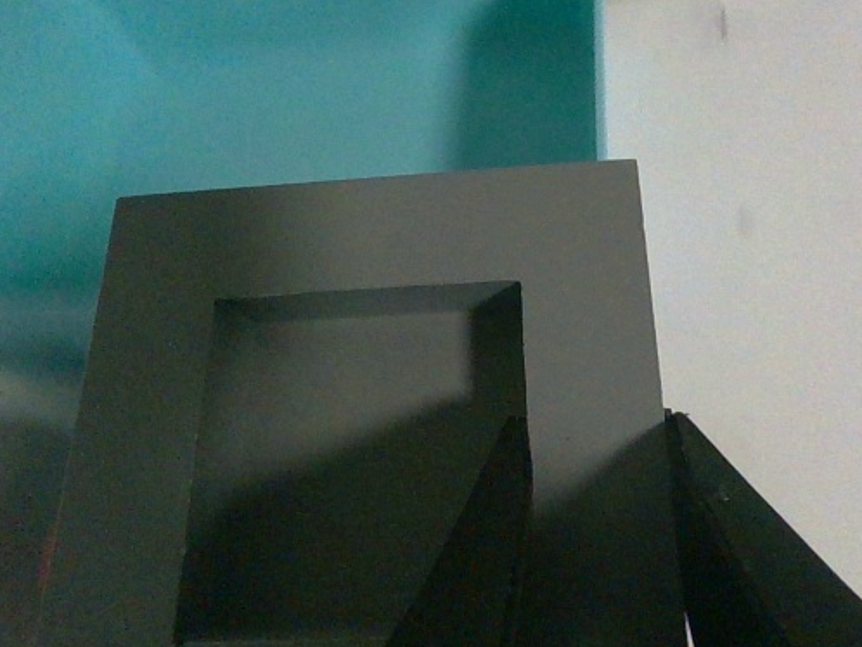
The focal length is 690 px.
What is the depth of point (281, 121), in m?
0.418
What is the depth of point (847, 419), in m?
0.294
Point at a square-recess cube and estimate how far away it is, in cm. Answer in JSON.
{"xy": [314, 355], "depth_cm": 11.4}
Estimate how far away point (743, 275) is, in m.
0.332
